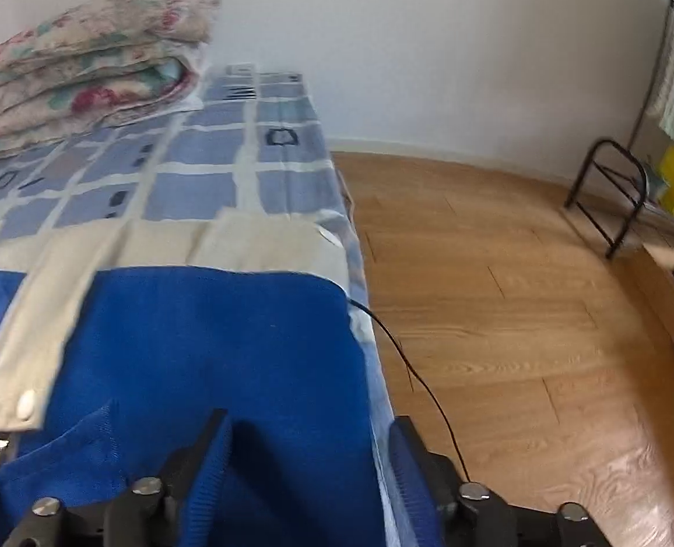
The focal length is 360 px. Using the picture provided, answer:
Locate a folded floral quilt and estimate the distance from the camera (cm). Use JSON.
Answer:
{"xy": [73, 79], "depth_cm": 53.2}

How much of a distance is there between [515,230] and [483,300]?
0.42 metres

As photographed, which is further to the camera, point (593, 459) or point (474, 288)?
point (474, 288)

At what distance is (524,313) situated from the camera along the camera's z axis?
802mm

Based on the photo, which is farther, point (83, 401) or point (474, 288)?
point (474, 288)

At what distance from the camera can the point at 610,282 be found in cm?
100.3

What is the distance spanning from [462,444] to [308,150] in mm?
556

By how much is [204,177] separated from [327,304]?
393mm

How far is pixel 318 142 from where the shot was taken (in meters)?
0.59

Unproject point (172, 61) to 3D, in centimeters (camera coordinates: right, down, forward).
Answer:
(-32.3, -45.9, 59.8)

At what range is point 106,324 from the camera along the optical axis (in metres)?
0.14

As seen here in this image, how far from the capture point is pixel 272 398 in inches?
4.77

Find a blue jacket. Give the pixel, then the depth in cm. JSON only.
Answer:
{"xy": [190, 330], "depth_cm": 13.9}

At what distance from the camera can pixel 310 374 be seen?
5.15 inches

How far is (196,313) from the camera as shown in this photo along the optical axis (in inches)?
5.71

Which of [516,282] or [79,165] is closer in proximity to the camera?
[79,165]

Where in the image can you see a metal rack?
[643,186]

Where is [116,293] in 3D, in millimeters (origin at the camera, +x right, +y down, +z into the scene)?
(-106, 7, 150)

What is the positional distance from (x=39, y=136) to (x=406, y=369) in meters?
0.96

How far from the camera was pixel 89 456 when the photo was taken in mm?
95
